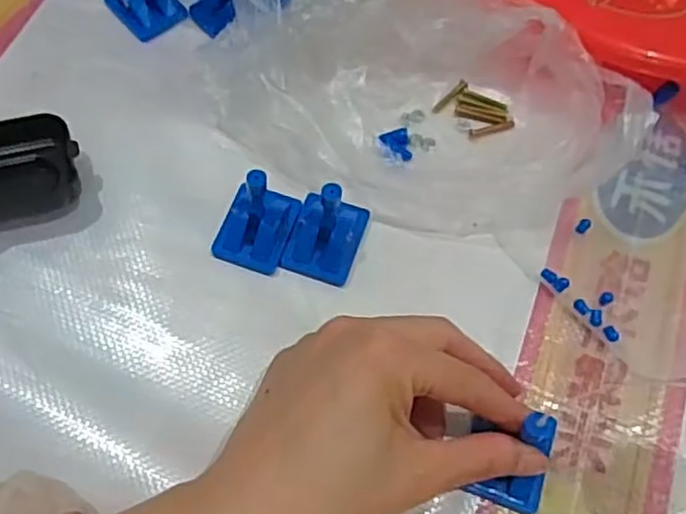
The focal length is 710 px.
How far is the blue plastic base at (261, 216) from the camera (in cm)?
34.2
